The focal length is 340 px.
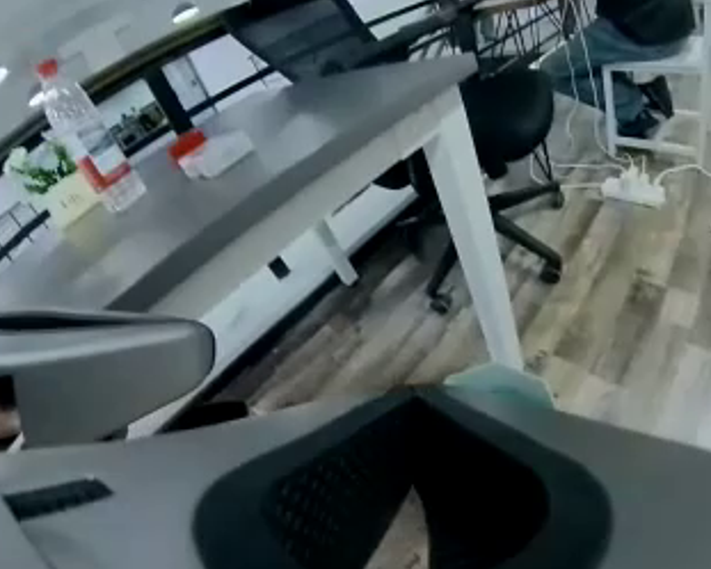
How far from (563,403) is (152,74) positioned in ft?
4.475

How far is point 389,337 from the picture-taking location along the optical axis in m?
1.069

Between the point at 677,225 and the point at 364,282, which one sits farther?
the point at 364,282

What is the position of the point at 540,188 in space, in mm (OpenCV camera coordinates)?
(633, -316, 1039)

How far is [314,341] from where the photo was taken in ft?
3.905

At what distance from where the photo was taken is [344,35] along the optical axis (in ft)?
2.950

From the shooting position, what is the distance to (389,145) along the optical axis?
0.347m

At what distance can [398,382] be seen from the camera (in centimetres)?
95.2

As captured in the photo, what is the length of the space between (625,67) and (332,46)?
101.3 centimetres

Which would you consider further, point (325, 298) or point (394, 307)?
point (325, 298)

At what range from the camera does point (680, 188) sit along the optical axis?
0.846m

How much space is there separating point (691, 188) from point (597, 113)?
0.758 m

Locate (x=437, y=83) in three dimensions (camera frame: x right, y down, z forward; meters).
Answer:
(0.085, -0.217, 0.323)

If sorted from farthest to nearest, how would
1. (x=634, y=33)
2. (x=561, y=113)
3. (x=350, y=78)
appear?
(x=561, y=113)
(x=634, y=33)
(x=350, y=78)

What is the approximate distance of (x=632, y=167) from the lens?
88.7 cm

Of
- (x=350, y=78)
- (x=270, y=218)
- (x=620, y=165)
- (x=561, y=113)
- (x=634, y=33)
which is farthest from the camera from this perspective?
(x=561, y=113)

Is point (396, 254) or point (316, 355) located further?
point (396, 254)

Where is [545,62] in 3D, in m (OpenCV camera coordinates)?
(0.723, -0.848, 1.022)

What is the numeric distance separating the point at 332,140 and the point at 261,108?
38.1 centimetres

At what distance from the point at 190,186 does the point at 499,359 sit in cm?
68.4

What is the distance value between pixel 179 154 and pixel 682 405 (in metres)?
1.062

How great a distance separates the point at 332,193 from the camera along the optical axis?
332 millimetres

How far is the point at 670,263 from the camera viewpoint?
2.395 feet
